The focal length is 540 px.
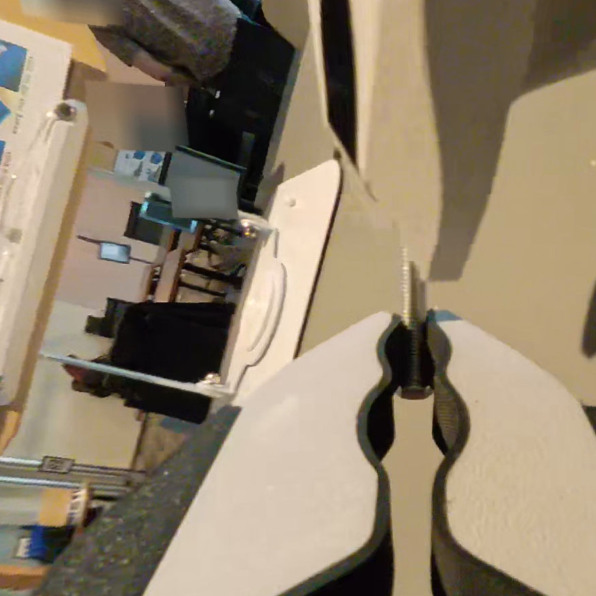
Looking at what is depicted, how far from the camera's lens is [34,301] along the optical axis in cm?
42.1

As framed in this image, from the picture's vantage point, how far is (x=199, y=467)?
0.283ft

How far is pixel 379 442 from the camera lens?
100 mm

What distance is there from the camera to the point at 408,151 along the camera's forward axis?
7.2 cm

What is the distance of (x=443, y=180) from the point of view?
7.2cm

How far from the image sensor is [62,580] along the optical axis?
71 millimetres

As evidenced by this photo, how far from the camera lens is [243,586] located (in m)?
0.065

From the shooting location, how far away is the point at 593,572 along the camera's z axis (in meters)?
0.058
